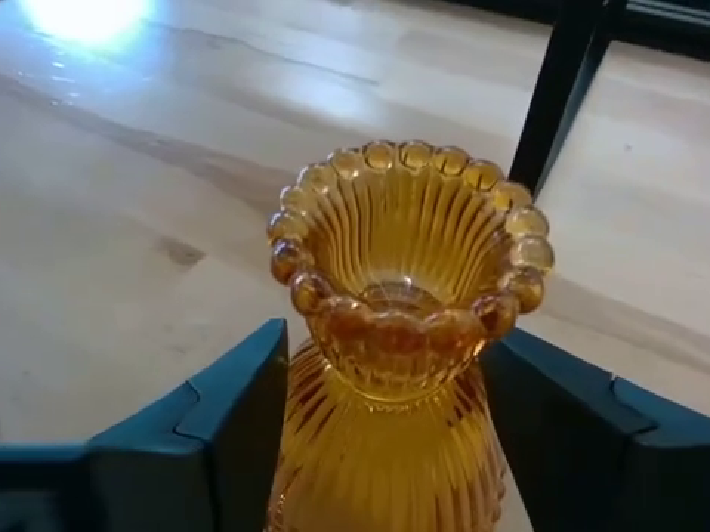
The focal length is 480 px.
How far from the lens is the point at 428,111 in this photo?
0.819 ft

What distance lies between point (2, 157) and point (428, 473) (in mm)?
237

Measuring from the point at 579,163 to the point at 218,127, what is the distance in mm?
174

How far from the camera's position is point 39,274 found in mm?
177

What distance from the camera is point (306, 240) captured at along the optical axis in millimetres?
86

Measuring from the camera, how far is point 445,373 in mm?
85

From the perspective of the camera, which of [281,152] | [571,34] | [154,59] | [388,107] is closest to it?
[571,34]

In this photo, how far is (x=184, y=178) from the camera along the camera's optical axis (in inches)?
8.40

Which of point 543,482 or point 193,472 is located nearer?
point 193,472

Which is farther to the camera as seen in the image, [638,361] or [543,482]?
[638,361]

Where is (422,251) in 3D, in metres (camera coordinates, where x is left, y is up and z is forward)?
(-0.014, 0.003, 0.102)

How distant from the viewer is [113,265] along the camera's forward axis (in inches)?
7.07

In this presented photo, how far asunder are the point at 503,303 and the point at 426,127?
18.3 cm

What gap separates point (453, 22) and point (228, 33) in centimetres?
14.8

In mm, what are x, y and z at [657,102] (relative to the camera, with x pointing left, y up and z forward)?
(-162, 88, 258)

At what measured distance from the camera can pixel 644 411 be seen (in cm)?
6.6

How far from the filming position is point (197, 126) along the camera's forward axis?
0.785 feet

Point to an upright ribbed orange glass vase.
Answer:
(398,333)
